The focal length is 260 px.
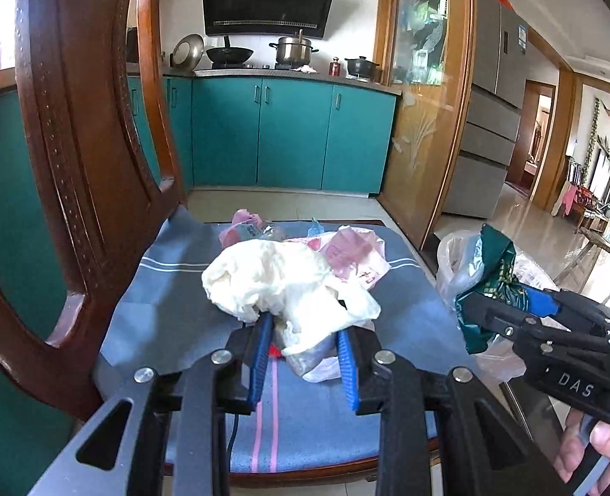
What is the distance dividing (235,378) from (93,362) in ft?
0.587

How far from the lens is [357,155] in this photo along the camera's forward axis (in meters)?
1.558

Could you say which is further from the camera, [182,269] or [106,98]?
[182,269]

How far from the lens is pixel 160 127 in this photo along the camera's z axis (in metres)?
0.329

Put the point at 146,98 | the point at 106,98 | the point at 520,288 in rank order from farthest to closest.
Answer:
1. the point at 146,98
2. the point at 106,98
3. the point at 520,288

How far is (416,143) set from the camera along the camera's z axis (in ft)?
4.081

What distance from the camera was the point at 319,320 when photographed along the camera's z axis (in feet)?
0.335

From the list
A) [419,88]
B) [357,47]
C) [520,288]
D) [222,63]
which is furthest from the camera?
[357,47]

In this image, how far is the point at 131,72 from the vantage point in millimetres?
549

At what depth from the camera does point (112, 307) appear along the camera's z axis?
0.190 metres

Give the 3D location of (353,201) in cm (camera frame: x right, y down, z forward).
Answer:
(32.0, -30.7, 166.6)

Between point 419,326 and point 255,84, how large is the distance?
145.3cm

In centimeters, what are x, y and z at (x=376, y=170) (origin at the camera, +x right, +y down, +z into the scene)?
(48.0, -51.6, 163.0)

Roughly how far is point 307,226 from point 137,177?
0.288 meters

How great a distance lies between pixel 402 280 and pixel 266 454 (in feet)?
0.944

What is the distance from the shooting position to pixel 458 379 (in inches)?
2.42

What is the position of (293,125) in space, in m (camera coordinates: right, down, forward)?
(-0.067, -0.720, 1.404)

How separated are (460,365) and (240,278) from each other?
0.268 m

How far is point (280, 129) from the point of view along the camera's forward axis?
141.1 centimetres

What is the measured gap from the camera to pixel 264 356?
0.085 metres

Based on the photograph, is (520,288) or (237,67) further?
(237,67)

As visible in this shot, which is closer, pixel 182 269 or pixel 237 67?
pixel 182 269

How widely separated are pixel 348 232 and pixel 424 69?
1.461 meters
